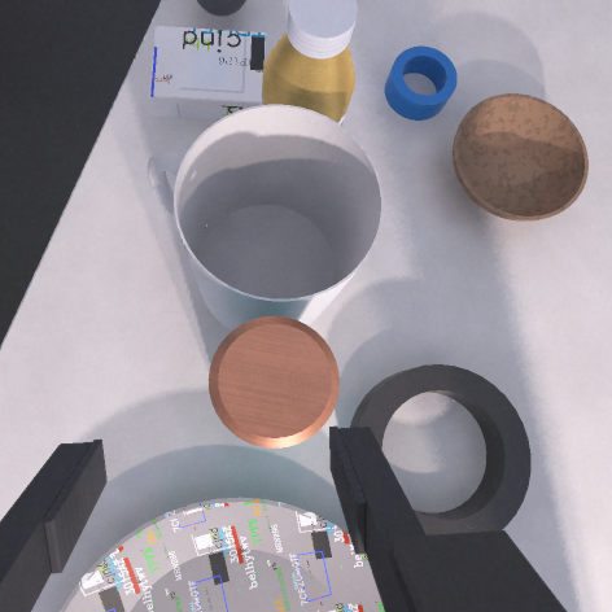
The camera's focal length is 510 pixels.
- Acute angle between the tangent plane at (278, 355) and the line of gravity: 90 deg
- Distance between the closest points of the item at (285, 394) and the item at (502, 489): 3.5cm
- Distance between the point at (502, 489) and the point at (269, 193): 23.2cm
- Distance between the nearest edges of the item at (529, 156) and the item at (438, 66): 2.0cm
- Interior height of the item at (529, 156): 2.2cm
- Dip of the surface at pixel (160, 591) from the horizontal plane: 0 deg
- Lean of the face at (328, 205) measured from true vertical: 0 deg
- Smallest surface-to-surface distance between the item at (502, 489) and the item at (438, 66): 18.3cm
